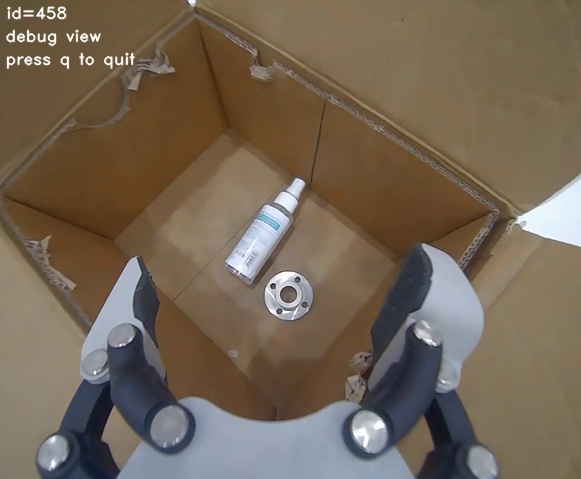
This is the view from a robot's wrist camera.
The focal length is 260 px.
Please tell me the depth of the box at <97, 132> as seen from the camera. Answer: 0.221 m
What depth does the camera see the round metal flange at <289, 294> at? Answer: 0.308 m
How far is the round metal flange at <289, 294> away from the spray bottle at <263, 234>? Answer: 0.078 m
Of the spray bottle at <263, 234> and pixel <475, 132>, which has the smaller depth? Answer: Pixel <475, 132>
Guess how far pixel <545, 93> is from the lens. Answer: 0.129 m
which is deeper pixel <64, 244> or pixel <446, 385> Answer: Pixel <64, 244>
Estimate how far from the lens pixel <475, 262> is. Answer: 0.165 m
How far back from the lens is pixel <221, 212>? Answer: 0.335 m
